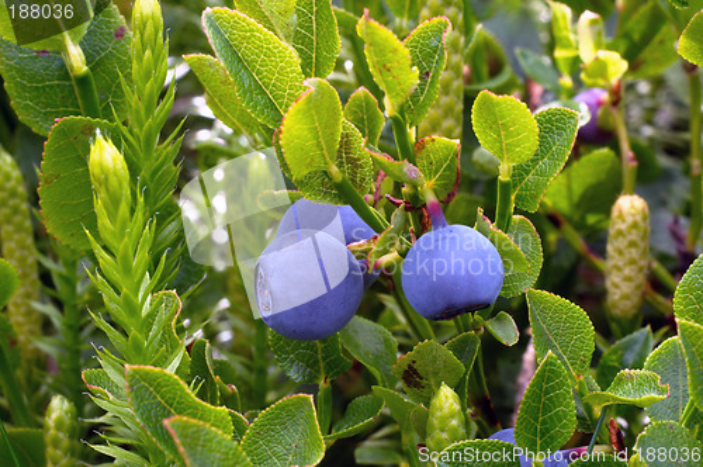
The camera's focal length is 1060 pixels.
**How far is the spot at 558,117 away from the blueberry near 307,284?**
Roughly 0.023 m in a straight line.

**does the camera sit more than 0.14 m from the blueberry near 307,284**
nope

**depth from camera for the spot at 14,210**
About 0.112 m.

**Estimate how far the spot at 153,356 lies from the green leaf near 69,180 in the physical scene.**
The distance is about 0.020 m.

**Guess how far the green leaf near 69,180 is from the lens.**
0.090 m from the camera.

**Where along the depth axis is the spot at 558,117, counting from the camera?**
0.082 m, roughly.

